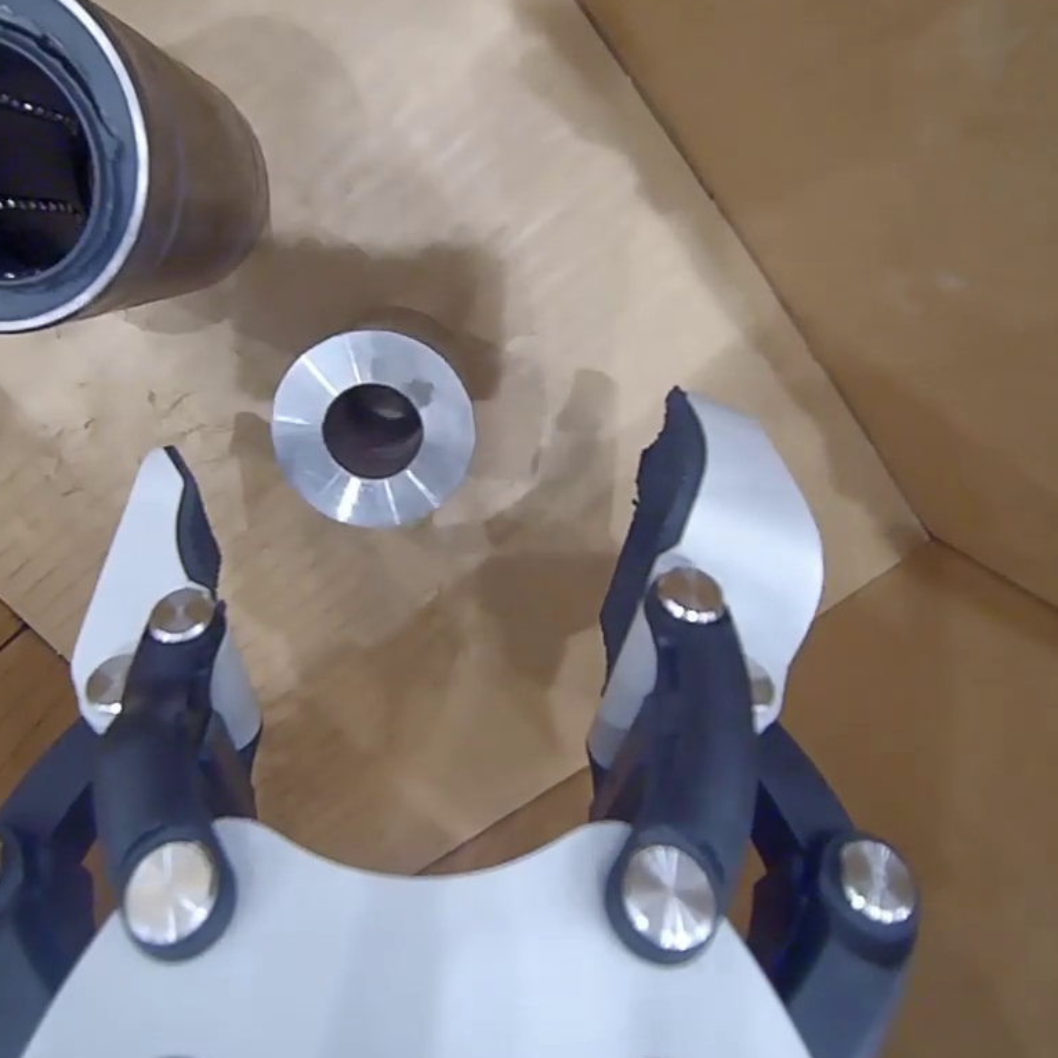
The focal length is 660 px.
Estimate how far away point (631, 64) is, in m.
0.14
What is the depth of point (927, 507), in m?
0.17
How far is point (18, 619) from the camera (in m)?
0.18
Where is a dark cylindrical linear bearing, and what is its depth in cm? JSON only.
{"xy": [4, 151], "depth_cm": 11.2}
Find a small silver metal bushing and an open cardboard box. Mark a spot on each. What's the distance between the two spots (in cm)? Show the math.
Small silver metal bushing: pixel (373, 421), depth ≈ 13.0 cm
Open cardboard box: pixel (475, 82), depth ≈ 14.8 cm
Difference across the image ≈ 8.1 cm
Depth difference = 14.8 − 13.0 = 1.8 cm
Straight-line distance = √(difference across the image² + depth difference²) = √(8.1² + 1.8²) = 8.3 cm
